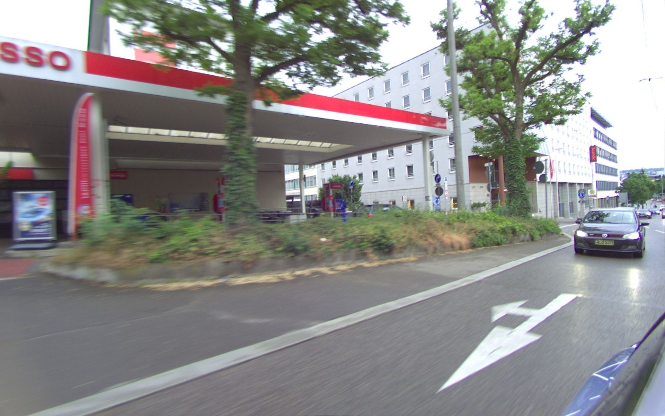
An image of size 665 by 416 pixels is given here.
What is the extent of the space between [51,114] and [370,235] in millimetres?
12904

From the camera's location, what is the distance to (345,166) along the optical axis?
53.1 metres

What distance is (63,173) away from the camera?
21253 millimetres

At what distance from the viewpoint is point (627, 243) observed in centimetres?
989

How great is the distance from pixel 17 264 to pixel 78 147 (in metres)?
3.44

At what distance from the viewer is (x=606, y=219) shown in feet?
40.4

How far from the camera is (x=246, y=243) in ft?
23.3

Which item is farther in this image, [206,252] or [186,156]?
[186,156]

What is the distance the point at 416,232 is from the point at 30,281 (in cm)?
883

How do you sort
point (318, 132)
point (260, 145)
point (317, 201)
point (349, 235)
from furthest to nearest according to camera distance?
1. point (317, 201)
2. point (260, 145)
3. point (318, 132)
4. point (349, 235)

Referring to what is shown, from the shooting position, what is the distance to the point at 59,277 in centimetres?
634

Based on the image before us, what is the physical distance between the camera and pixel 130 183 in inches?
921

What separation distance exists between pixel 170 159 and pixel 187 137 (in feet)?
18.7

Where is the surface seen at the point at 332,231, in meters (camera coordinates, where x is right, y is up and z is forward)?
(0.12, -0.70, 8.99)

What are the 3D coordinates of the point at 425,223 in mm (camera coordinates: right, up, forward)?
(3037, -573, 10746)

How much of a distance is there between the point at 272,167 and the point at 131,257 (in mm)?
24059

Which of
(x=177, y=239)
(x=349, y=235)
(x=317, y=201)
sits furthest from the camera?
(x=317, y=201)

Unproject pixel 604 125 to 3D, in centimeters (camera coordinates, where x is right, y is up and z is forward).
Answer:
(6058, 1653, 7539)

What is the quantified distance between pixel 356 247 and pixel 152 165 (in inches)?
816

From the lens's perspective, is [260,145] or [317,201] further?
[317,201]

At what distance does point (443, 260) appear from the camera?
922 centimetres

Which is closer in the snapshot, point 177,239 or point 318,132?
point 177,239

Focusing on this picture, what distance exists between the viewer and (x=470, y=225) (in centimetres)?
1195
